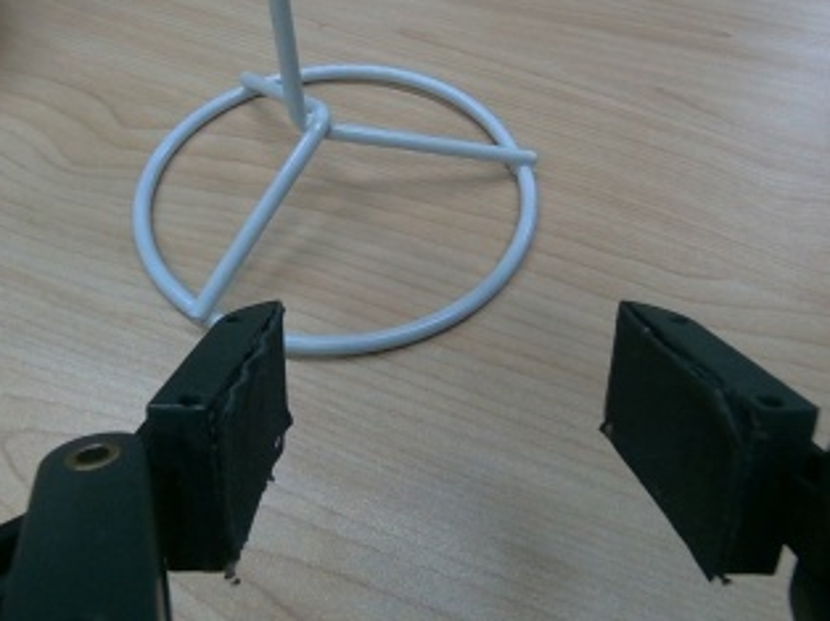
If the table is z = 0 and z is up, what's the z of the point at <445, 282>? Approx. 0.0cm
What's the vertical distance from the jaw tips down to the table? Approx. 4.1cm
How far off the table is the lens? Approx. 13.7cm
